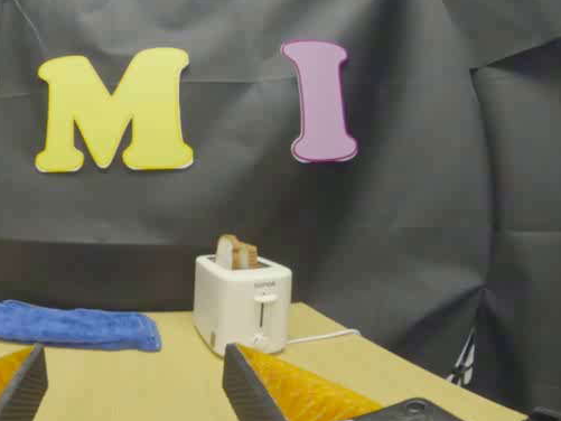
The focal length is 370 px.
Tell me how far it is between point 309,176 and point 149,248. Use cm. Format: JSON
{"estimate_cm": 38}
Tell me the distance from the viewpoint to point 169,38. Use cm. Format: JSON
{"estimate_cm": 71}
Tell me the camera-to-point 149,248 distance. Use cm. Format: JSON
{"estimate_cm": 70}
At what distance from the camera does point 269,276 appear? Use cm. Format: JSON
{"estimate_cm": 55}
